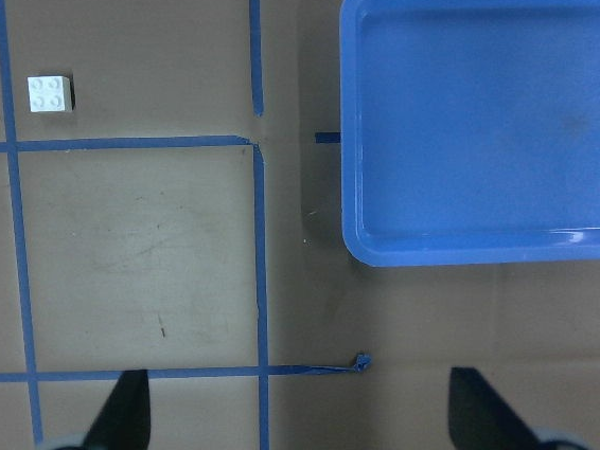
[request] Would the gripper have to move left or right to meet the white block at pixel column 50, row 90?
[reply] Left.
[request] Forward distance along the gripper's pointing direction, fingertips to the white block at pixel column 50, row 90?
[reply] About 312 millimetres.
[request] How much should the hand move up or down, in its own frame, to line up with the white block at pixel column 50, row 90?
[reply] 123 millimetres up.
